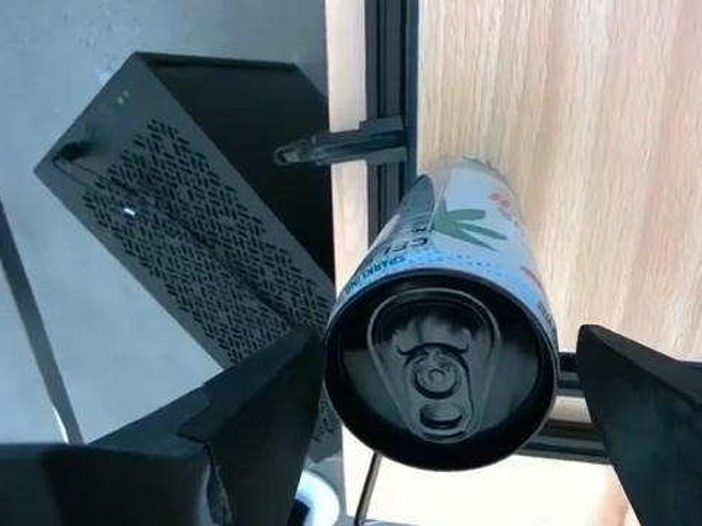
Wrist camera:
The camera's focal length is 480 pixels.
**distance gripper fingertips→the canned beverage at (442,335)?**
1.1 centimetres

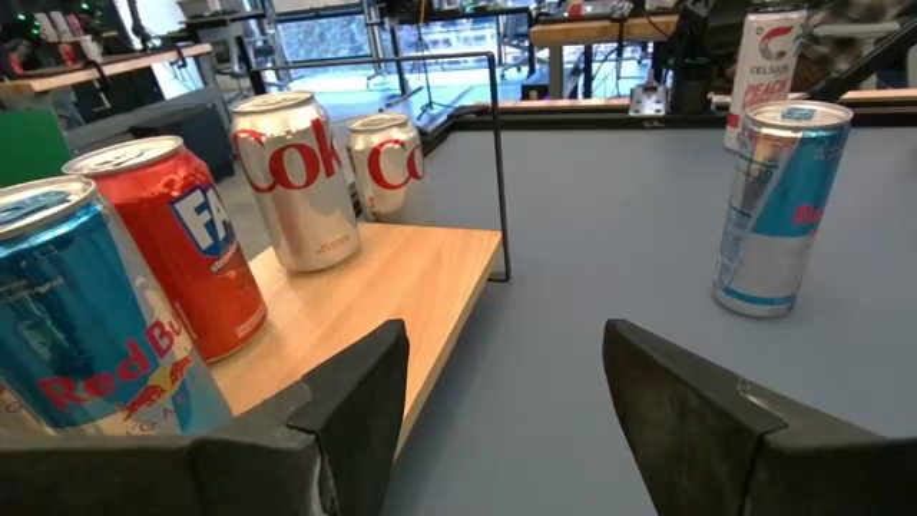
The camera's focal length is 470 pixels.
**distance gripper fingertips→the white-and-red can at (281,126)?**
25.2 centimetres

